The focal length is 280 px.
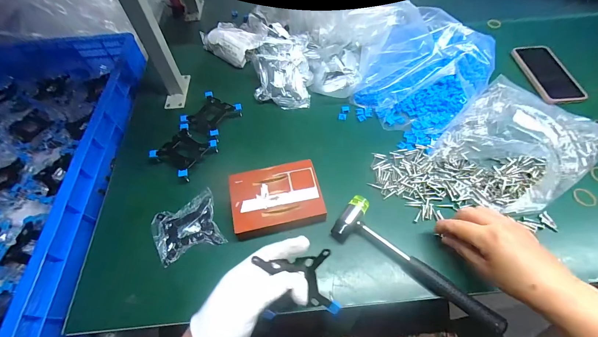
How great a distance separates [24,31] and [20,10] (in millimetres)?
49

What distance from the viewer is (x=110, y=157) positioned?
516mm

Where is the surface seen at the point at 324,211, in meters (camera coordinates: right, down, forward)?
(0.038, 0.064, 0.421)

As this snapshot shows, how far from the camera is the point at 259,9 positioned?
738mm

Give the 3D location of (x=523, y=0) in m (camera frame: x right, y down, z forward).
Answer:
(0.671, -0.500, 0.843)

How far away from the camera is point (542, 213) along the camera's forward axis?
0.428 meters

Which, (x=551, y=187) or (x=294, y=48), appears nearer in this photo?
(x=551, y=187)

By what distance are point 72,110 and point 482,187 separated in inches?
32.35

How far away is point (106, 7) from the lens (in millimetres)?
684

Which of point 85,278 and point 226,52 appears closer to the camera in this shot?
point 85,278

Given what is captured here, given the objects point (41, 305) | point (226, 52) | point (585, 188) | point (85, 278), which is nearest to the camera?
point (41, 305)

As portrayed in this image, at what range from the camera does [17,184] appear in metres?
0.488

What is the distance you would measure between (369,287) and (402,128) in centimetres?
29.4

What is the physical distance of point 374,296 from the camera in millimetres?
383

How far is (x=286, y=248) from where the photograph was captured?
32.1 cm

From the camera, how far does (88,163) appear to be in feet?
1.510

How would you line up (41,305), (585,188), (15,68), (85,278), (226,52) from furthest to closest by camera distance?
1. (15,68)
2. (226,52)
3. (585,188)
4. (85,278)
5. (41,305)

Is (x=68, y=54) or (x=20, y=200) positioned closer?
(x=20, y=200)

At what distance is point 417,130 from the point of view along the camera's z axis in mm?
523

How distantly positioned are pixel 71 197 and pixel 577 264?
0.731 metres

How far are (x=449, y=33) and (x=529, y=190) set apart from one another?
1.090ft

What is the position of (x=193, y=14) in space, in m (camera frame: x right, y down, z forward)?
(-0.281, -0.408, 0.750)

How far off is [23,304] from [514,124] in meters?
0.709
